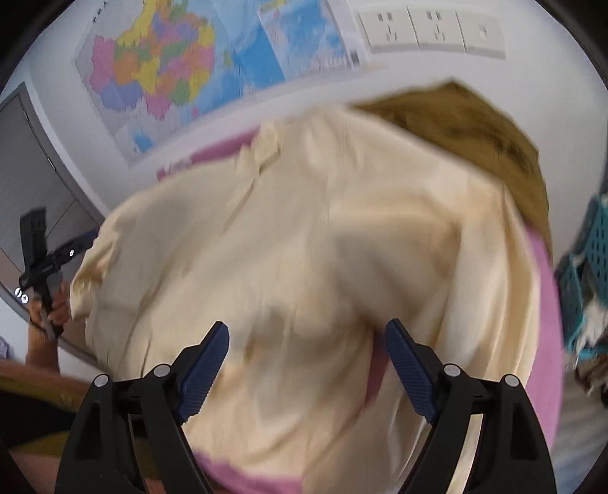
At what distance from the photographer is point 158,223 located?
395 mm

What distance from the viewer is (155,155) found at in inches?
25.36

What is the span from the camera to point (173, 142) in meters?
0.575

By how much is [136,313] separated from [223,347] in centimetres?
27.6

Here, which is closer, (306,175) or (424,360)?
(424,360)

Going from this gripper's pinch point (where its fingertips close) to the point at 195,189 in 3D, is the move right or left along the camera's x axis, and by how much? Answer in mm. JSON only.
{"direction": "left", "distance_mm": 223}

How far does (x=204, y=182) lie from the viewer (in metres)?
0.443

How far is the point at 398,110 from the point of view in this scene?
0.899 feet

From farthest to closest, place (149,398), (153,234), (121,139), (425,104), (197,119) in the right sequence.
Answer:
(121,139), (197,119), (153,234), (425,104), (149,398)

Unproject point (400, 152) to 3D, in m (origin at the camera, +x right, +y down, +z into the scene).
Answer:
(0.095, -0.107, 0.199)

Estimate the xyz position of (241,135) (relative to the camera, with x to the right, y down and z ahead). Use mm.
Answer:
(-152, -307, 500)

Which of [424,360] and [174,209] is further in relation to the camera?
[174,209]

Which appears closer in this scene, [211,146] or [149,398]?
[149,398]

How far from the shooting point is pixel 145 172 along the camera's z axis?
73.7cm

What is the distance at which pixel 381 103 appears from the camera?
0.290 meters

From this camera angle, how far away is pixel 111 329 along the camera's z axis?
0.277 meters

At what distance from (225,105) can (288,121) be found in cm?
16.4

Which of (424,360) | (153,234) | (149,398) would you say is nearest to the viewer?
(149,398)

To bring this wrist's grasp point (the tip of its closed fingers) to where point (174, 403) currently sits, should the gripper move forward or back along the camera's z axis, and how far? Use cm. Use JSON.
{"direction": "back", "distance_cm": 7.2}

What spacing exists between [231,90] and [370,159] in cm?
40.7

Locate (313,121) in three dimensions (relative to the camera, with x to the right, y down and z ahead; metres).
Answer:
(0.013, -0.197, 0.289)

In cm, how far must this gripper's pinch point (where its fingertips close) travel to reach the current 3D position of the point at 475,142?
29.6

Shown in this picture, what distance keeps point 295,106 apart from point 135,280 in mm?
448

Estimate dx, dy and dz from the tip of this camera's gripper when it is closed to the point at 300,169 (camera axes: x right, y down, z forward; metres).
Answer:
(-0.007, -0.158, 0.164)

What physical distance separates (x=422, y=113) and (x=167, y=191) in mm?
472

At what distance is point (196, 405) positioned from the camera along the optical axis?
0.215 ft

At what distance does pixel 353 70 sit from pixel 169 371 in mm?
466
